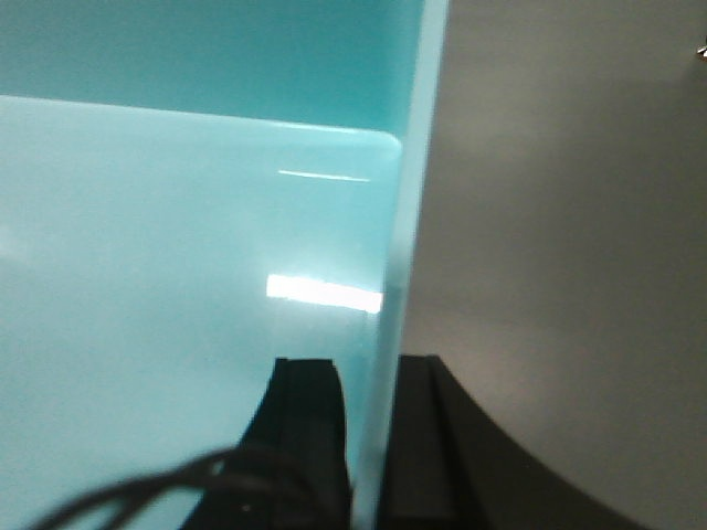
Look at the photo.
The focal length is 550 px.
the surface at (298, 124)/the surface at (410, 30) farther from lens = surface at (298, 124)
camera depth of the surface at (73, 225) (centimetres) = 20.8
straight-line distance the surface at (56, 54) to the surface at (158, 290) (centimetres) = 8.9
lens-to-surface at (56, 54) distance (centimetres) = 18.9
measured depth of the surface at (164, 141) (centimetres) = 20.9
